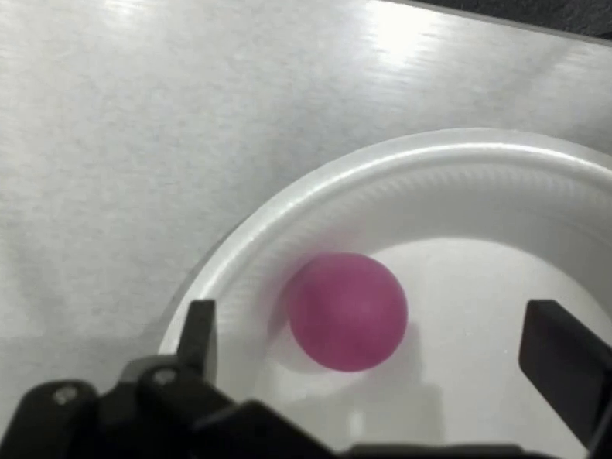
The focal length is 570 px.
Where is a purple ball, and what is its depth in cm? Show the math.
Location: (345, 297)
Endpoints: (286, 312), (407, 312)
Apparent size = 407 − 286 = 121 px
Real size ≈ 4.0 cm
Distance from the camera = focal length × real size / apparent size = 570 × 4.0 / 121 = 18.8 cm
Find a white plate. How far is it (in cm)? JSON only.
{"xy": [504, 216], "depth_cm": 20.4}
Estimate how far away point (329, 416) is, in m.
0.217
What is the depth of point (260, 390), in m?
0.214
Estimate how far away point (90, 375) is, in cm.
21.3
